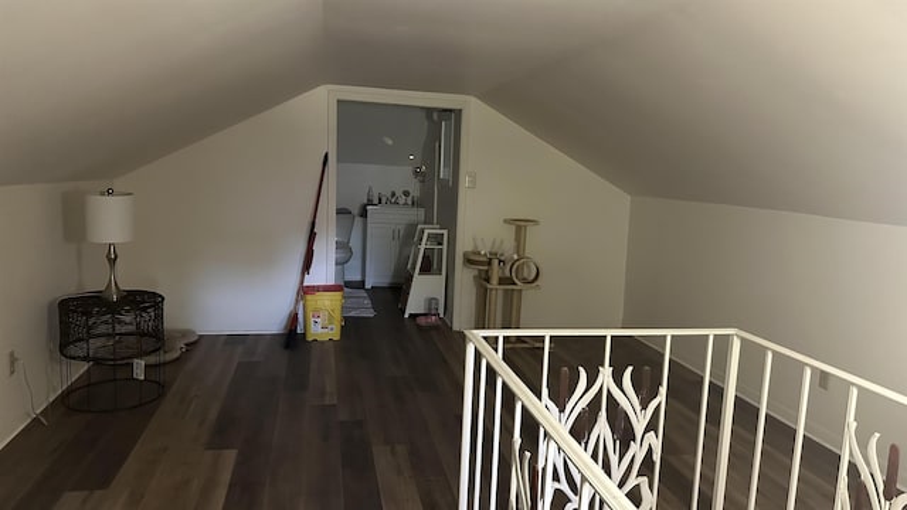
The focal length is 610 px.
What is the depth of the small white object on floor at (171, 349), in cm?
402.0
